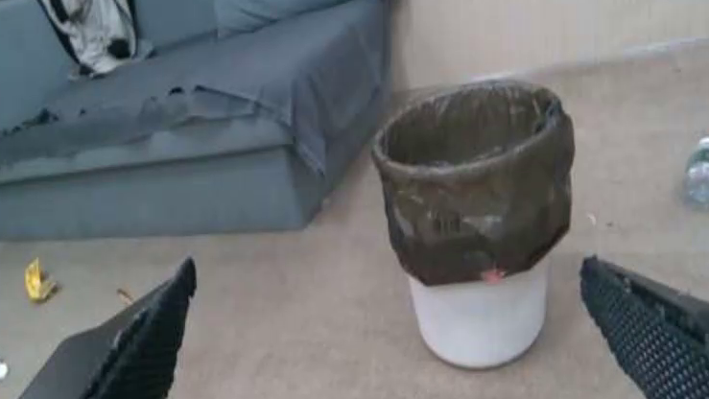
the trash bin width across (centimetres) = 23
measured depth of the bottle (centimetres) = 83
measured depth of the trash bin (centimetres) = 57
